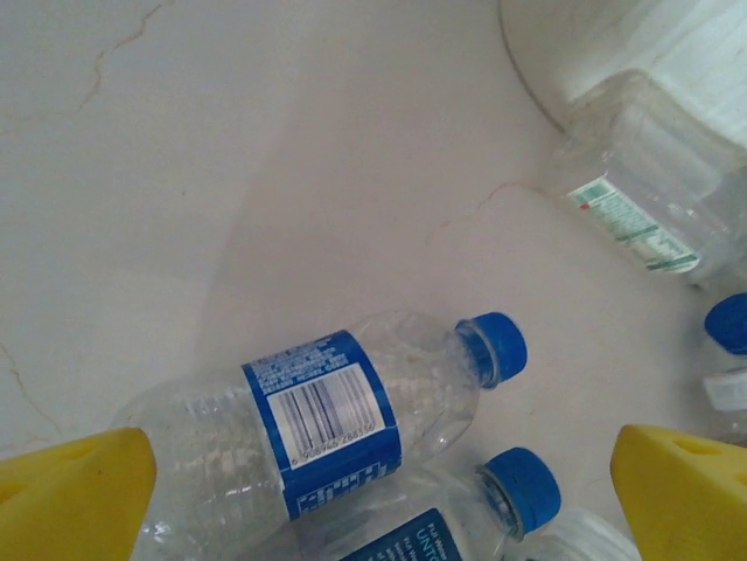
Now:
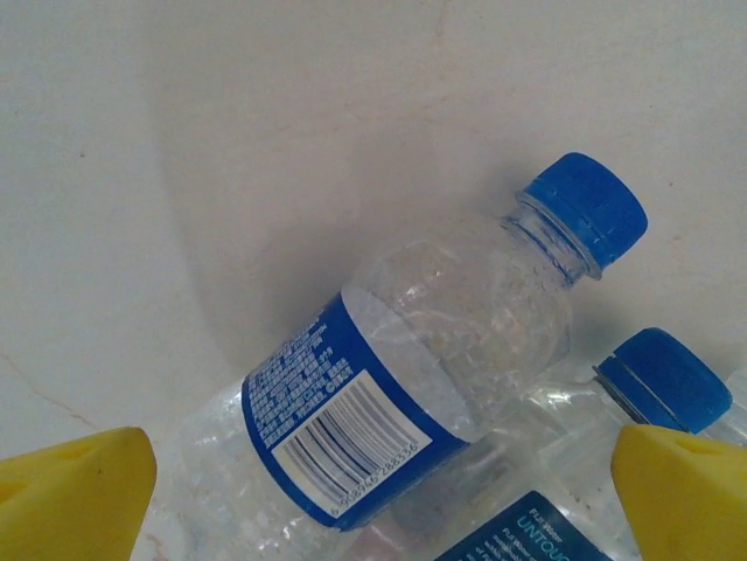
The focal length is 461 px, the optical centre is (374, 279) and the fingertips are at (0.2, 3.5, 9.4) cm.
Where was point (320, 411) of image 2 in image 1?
[316, 380]
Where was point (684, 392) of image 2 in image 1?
[538, 487]
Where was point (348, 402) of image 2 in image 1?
[339, 380]
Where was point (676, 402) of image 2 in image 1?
[532, 493]
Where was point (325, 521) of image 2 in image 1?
[282, 467]
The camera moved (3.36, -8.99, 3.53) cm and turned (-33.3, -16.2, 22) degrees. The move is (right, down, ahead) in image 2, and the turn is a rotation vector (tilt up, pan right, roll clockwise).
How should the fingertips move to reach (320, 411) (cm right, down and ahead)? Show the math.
Same point in image 1: (316, 380)
Lens distortion: small
With the camera's turn undone = (316, 380) rotated by (33.3, 16.2, -22) degrees = (438, 96)
Disparity in y = 96 - 411 = -315 px
Pixels from centre = 96 - 279 = -183 px
Depth = (focal length · move down - pixels from centre · move ahead) / disparity = (461 · (-8.99) - (-183) · 3.53) / (-315) = (-4144.39 - (-645.99)) / (-315) = -3498.4 / (-315) = 11.1 cm
Right of the camera = (x - centre x) · depth / focal length = (320 - 374) · 11.1 / 461 = -1.3 cm
Down from the camera = (y - centre y) · depth / focal length = (411 - 279) · 11.1 / 461 = 3.2 cm
From the fingertips = (right, down, depth) - fingertips = (-1.3, 3.2, 11.1) - (0.2, 3.5, 9.4) = (-1.5, -0.3, 1.7) cm
Would the fingertips close on that exact spot? no
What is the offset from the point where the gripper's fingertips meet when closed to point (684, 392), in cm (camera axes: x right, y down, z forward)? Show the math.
Same point in image 1: (538, 487)
Lens distortion: small
With the camera's turn undone = (538, 487) rotated by (33.3, 16.2, -22) degrees = (717, 108)
Disparity in y = 108 - 392 = -284 px
Pixels from centre = 108 - 279 = -171 px
Depth = (focal length · move down - pixels from centre · move ahead) / disparity = (461 · (-8.99) - (-171) · 3.53) / (-284) = (-4144.39 - (-603.63)) / (-284) = -3540.76 / (-284) = 12.5 cm
Right of the camera = (x - centre x) · depth / focal length = (684 - 374) · 12.5 / 461 = 8.4 cm
Down from the camera = (y - centre y) · depth / focal length = (392 - 279) · 12.5 / 461 = 3.1 cm
From the fingertips = (right, down, depth) - fingertips = (8.4, 3.1, 12.5) - (0.2, 3.5, 9.4) = (8.2, -0.4, 3.1) cm
Would the fingertips close on that exact spot? no
